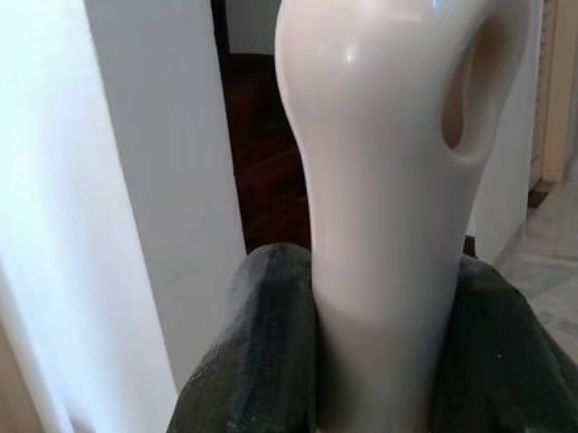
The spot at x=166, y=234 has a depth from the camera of 59.6 cm.
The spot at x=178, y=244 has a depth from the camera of 60.9 cm.
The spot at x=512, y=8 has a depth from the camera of 6.1 cm.
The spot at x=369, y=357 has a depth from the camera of 7.1 cm.
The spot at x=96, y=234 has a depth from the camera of 63.0 cm.
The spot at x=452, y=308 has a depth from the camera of 7.1 cm.
